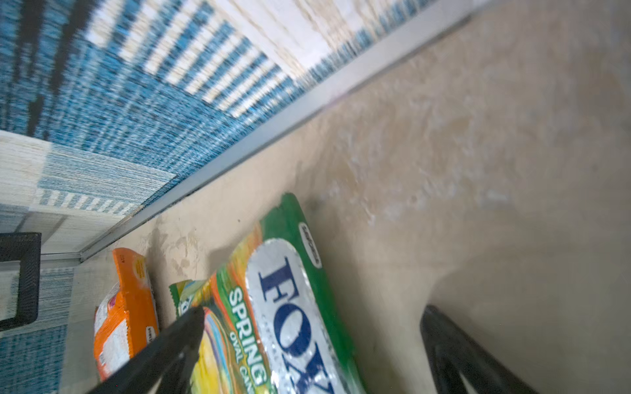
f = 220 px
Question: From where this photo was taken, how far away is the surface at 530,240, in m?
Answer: 0.083 m

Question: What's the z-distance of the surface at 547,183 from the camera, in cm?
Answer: 8.3 cm

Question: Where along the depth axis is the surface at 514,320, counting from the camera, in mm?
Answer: 83 mm

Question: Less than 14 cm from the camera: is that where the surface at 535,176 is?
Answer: yep

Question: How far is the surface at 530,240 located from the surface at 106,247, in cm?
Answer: 58.7 cm

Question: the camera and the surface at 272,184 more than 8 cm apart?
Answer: yep

